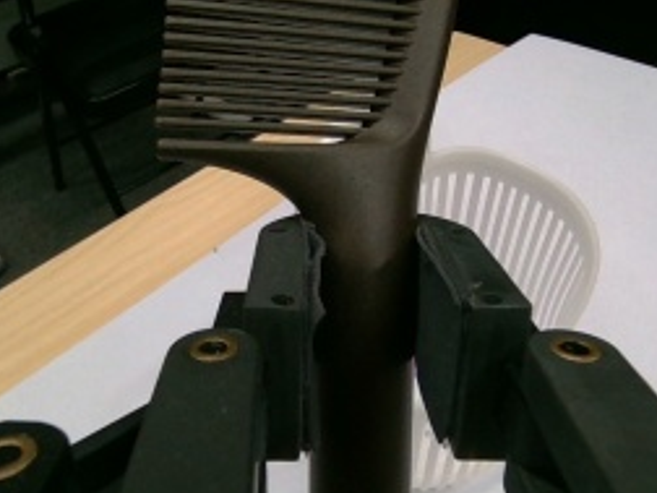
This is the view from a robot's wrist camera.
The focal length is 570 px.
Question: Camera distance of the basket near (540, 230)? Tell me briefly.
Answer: 26.2cm.

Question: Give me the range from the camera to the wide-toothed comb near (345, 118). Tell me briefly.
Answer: Estimated at 10.0cm.

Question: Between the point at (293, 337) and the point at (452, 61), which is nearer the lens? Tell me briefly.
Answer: The point at (293, 337), by the look of it.

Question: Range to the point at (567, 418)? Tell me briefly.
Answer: Depth: 6.1cm.

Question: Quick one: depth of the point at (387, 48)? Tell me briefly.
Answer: That's 10.0cm.

